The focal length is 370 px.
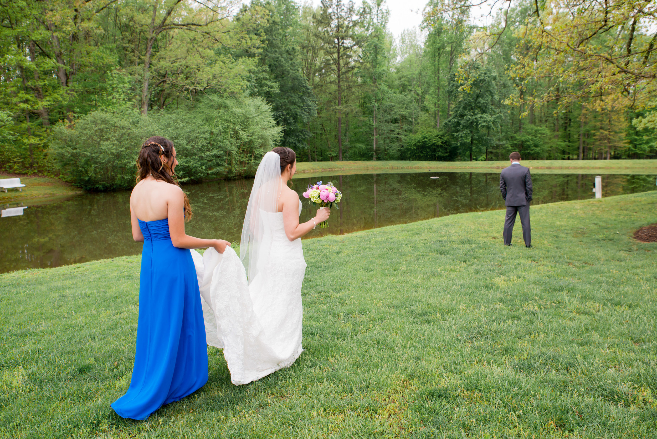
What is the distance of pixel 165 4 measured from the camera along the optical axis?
30359 mm

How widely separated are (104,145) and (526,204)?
26052mm

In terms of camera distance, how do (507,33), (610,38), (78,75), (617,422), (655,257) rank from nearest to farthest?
1. (617,422)
2. (655,257)
3. (610,38)
4. (78,75)
5. (507,33)

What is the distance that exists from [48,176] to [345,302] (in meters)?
31.0

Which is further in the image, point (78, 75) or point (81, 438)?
point (78, 75)

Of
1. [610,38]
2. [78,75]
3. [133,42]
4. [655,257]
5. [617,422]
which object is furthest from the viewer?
[133,42]

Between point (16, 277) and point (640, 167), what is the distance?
48.9m

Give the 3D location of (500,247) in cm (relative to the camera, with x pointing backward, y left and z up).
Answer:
(-920, -432, -69)

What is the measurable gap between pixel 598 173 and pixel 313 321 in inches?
1602

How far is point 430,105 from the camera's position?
54781 millimetres

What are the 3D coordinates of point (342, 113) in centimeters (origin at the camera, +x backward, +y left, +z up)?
(-5362, -205, 1546)

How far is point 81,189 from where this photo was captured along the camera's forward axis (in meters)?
27.2

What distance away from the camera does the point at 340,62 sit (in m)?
51.0

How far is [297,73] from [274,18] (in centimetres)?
645

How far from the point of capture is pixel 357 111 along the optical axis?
5253 cm

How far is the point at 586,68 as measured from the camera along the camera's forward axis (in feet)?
28.3

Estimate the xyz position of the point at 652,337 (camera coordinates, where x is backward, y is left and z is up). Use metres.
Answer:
(-4.14, -3.66, -1.33)

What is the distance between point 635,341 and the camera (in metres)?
4.15

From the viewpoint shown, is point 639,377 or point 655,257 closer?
point 639,377

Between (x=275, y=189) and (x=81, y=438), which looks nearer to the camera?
(x=81, y=438)

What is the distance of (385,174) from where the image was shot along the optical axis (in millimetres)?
42594

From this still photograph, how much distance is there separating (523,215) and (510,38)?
49.0 metres

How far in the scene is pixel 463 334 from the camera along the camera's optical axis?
175 inches
